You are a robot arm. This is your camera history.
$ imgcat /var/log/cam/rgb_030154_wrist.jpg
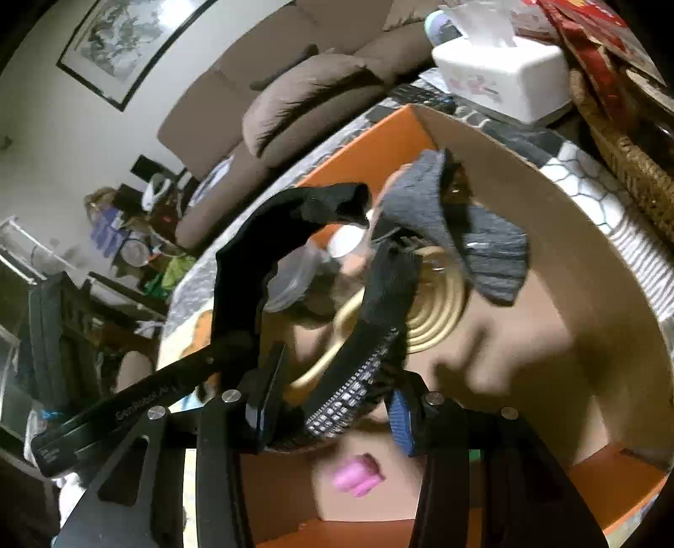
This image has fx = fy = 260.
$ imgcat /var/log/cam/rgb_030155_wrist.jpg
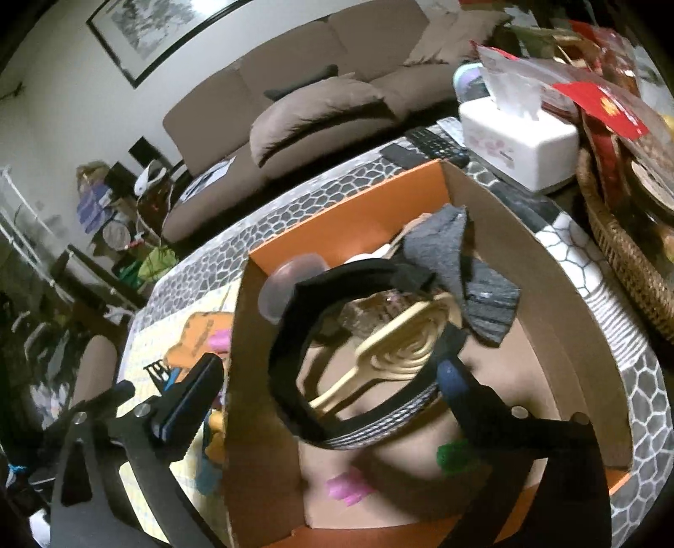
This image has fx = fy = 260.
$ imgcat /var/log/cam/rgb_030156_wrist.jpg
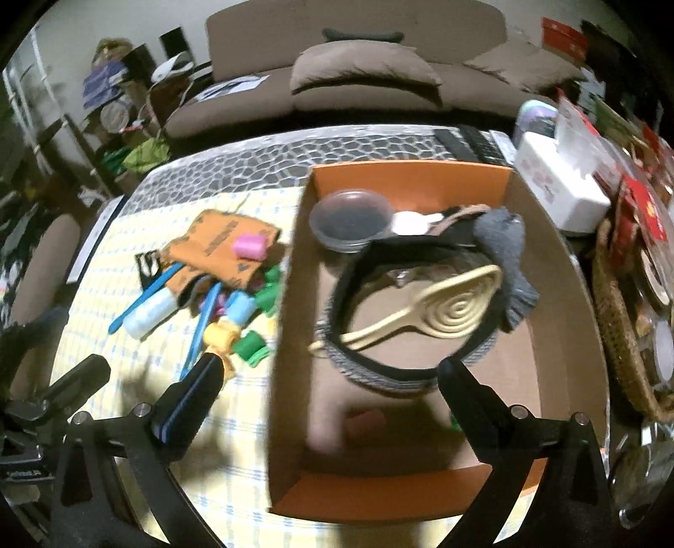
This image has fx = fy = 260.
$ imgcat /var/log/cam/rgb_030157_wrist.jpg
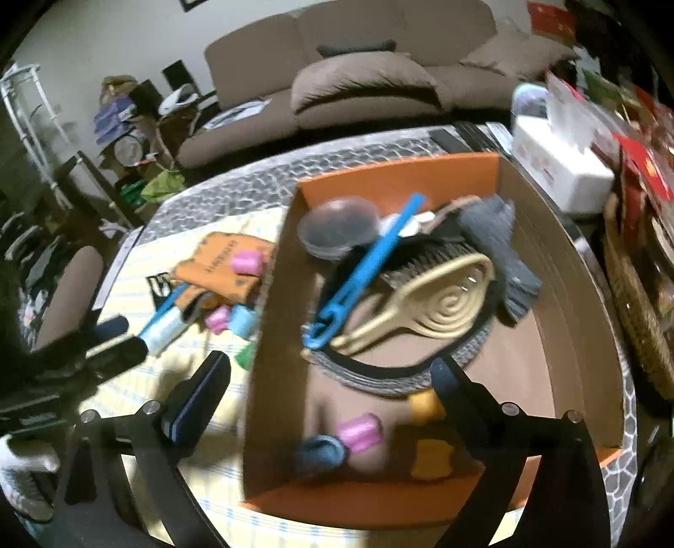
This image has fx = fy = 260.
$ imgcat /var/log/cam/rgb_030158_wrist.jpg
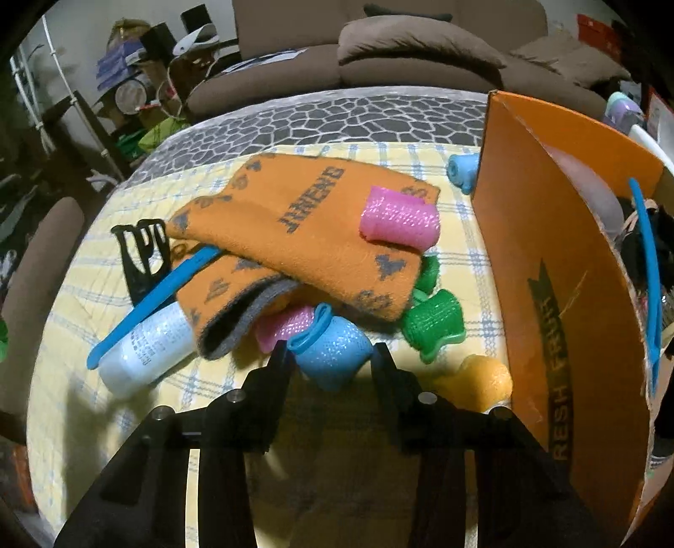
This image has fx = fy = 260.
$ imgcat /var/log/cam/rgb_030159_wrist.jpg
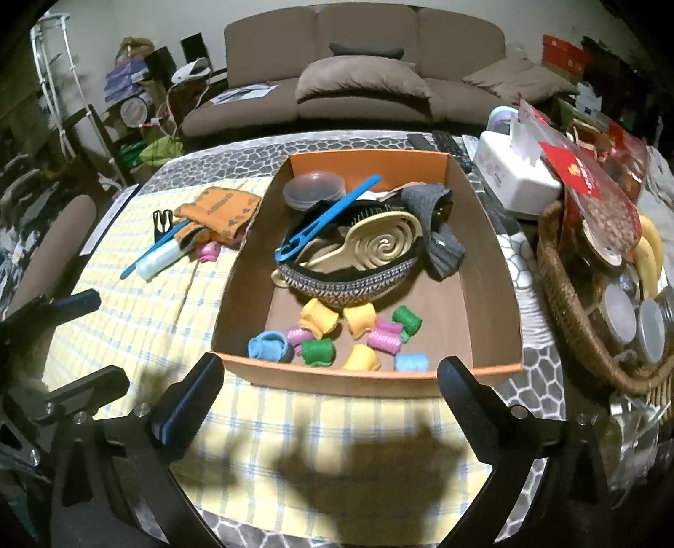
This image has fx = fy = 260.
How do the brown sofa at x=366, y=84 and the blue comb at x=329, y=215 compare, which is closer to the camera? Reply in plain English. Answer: Checking the brown sofa at x=366, y=84 against the blue comb at x=329, y=215, the one with less depth is the blue comb.
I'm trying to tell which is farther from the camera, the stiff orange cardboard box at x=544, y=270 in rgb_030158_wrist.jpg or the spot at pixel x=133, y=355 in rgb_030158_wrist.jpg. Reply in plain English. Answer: Of the stiff orange cardboard box at x=544, y=270 in rgb_030158_wrist.jpg and the spot at pixel x=133, y=355 in rgb_030158_wrist.jpg, the one farther from the camera is the spot at pixel x=133, y=355 in rgb_030158_wrist.jpg.
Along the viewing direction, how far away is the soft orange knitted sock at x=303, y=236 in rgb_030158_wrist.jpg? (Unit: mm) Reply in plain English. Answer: From the look of it, the soft orange knitted sock at x=303, y=236 in rgb_030158_wrist.jpg is 105 millimeters from the camera.
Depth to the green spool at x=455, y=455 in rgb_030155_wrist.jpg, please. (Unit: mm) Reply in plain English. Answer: From where the picture was taken, the green spool at x=455, y=455 in rgb_030155_wrist.jpg is about 140 millimeters away.
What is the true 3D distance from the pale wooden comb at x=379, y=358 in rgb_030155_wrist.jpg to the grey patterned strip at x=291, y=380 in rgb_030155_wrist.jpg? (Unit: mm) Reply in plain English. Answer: The pale wooden comb at x=379, y=358 in rgb_030155_wrist.jpg and the grey patterned strip at x=291, y=380 in rgb_030155_wrist.jpg sit about 76 millimeters from each other.
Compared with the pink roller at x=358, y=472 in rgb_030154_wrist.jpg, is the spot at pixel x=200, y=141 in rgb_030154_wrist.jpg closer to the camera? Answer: No.
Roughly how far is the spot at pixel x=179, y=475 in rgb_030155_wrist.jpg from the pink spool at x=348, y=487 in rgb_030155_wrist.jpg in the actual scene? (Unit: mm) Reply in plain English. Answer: Measured in 3D, the distance from the spot at pixel x=179, y=475 in rgb_030155_wrist.jpg to the pink spool at x=348, y=487 in rgb_030155_wrist.jpg is 258 millimeters.
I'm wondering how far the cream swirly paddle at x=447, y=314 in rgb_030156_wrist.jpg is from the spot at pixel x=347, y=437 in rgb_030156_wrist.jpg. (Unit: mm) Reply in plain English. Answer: The 3D distance between the spot at pixel x=347, y=437 in rgb_030156_wrist.jpg and the cream swirly paddle at x=447, y=314 in rgb_030156_wrist.jpg comes to 139 millimeters.
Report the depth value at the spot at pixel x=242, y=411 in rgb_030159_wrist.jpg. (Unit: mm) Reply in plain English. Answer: The spot at pixel x=242, y=411 in rgb_030159_wrist.jpg has a depth from the camera of 235 millimeters.
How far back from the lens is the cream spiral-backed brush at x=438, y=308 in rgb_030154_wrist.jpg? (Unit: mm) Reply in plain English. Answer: The cream spiral-backed brush at x=438, y=308 in rgb_030154_wrist.jpg is at a depth of 165 millimeters.
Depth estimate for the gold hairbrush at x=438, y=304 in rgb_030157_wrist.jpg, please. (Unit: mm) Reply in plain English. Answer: The gold hairbrush at x=438, y=304 in rgb_030157_wrist.jpg is at a depth of 198 millimeters.
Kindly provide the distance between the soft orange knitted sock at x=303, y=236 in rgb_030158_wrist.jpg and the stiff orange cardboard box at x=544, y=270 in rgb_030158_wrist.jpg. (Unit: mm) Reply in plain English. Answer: The straight-line distance between the soft orange knitted sock at x=303, y=236 in rgb_030158_wrist.jpg and the stiff orange cardboard box at x=544, y=270 in rgb_030158_wrist.jpg is 102 millimeters.
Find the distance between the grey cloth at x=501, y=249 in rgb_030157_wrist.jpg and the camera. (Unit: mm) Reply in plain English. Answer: From where the picture was taken, the grey cloth at x=501, y=249 in rgb_030157_wrist.jpg is about 170 millimeters away.
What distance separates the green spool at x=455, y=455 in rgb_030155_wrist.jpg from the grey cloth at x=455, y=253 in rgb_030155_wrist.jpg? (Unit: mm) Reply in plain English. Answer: Between the green spool at x=455, y=455 in rgb_030155_wrist.jpg and the grey cloth at x=455, y=253 in rgb_030155_wrist.jpg, the distance is 147 millimeters.
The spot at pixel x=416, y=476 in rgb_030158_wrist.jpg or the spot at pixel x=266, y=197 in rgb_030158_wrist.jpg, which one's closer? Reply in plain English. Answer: Of the spot at pixel x=416, y=476 in rgb_030158_wrist.jpg and the spot at pixel x=266, y=197 in rgb_030158_wrist.jpg, the one nearer the lens is the spot at pixel x=416, y=476 in rgb_030158_wrist.jpg.
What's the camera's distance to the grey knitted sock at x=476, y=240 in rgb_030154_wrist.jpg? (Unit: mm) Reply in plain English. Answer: From where the picture was taken, the grey knitted sock at x=476, y=240 in rgb_030154_wrist.jpg is about 155 millimeters away.
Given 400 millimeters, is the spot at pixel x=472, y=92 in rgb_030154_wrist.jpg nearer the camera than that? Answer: Yes.
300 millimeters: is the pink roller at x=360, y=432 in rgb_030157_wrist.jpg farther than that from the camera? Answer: No.
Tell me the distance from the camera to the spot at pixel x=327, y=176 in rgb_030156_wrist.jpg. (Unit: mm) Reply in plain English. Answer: From where the picture was taken, the spot at pixel x=327, y=176 in rgb_030156_wrist.jpg is about 264 millimeters away.
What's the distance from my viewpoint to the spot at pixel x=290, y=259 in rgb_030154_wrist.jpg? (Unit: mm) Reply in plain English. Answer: The spot at pixel x=290, y=259 in rgb_030154_wrist.jpg appears at a camera distance of 241 millimeters.
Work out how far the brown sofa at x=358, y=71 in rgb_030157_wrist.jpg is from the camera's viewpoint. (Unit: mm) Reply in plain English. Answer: Relative to the camera, the brown sofa at x=358, y=71 in rgb_030157_wrist.jpg sits at a depth of 684 millimeters.
